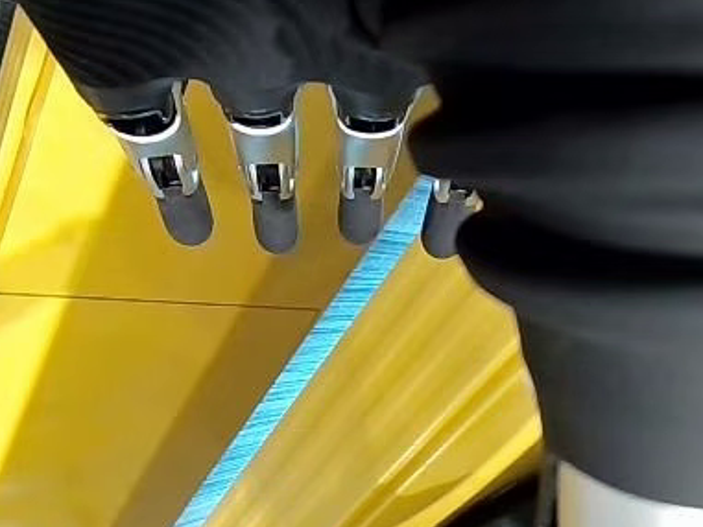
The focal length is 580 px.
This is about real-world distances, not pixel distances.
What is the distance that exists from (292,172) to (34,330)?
1.620 feet

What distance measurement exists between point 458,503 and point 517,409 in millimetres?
89

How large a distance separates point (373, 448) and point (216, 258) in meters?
0.503

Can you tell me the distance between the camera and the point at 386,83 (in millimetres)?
96

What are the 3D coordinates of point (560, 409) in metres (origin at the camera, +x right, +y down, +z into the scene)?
(0.025, 0.017, 0.069)

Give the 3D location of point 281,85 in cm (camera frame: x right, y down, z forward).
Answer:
(-1.1, -2.6, 9.1)

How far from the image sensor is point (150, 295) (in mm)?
609

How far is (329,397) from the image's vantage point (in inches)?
6.95

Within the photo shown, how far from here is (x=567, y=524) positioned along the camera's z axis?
79 mm

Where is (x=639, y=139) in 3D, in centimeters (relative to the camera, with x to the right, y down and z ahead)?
(2.2, -0.9, 4.9)

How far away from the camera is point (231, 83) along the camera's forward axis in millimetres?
89

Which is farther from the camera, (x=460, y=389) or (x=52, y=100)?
(x=52, y=100)

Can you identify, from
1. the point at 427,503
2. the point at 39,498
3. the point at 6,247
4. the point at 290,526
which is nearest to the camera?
the point at 290,526

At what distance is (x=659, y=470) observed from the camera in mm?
62

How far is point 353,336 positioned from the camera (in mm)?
174

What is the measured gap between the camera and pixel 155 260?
0.583 metres

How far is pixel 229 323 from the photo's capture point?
0.728 meters

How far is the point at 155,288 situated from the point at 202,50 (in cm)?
56.1

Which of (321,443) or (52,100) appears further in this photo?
(52,100)

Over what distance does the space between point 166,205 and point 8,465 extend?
662mm

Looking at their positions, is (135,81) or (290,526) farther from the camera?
(290,526)

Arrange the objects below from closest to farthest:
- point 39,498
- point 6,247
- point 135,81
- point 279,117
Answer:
point 135,81, point 279,117, point 6,247, point 39,498
